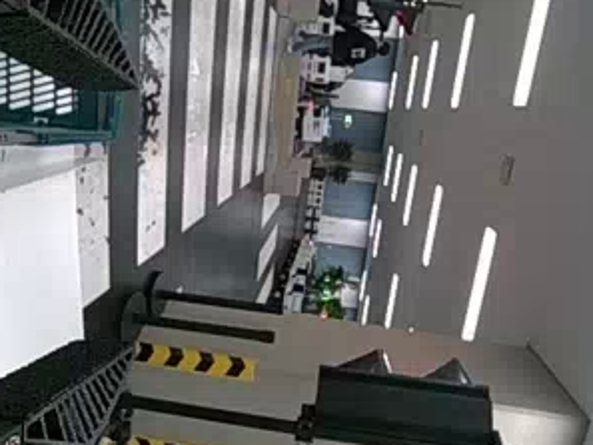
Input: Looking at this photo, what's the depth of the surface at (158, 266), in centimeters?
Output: 301.3 cm
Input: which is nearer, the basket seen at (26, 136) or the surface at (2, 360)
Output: The basket seen at (26, 136)
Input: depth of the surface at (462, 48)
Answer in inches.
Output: 238.6 in
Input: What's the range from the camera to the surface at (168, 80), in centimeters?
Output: 274.6 cm
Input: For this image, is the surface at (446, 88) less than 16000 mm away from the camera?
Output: Yes
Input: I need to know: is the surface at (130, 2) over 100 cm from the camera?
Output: Yes
